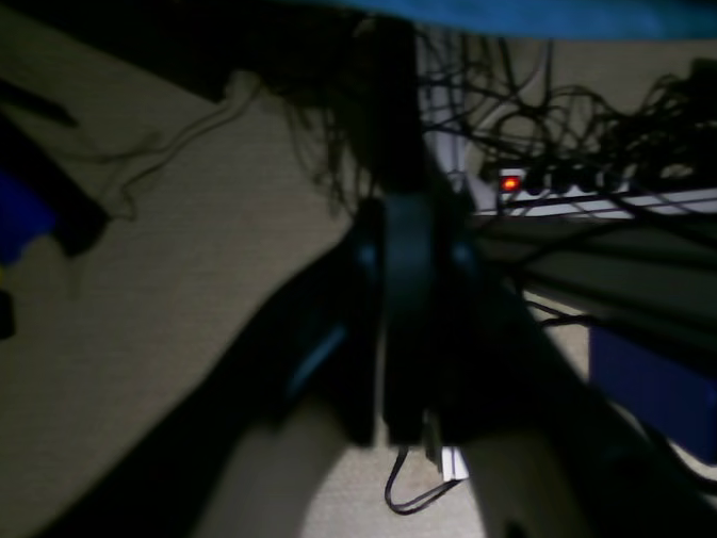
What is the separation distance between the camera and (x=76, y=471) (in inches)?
34.38

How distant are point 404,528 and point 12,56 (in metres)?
0.886

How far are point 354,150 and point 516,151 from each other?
242 mm

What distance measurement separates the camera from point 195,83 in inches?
33.14

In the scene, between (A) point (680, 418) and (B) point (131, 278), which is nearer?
(A) point (680, 418)

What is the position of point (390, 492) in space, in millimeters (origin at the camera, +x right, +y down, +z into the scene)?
(52, 354, 900)

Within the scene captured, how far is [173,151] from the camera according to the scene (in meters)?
0.850

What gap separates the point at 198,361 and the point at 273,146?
0.333 metres

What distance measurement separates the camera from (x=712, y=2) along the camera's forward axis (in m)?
0.160

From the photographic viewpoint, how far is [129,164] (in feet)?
2.786

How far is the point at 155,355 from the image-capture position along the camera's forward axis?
86.8 cm

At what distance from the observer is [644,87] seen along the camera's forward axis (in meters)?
0.871

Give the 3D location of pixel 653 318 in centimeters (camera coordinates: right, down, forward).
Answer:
(15.3, 2.5, 28.7)

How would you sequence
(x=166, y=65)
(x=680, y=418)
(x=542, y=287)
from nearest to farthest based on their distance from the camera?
1. (x=680, y=418)
2. (x=542, y=287)
3. (x=166, y=65)

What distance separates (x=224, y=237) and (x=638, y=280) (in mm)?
664

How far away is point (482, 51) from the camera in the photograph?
848mm

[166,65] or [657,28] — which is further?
[166,65]

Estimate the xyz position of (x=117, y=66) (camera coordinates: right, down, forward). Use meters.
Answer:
(-0.327, -0.277, 0.835)

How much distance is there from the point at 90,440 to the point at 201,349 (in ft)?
0.685

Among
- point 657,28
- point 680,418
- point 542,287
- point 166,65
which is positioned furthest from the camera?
point 166,65

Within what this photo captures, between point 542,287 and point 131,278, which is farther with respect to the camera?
point 131,278

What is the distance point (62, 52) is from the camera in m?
0.830

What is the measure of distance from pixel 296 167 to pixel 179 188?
0.168 m
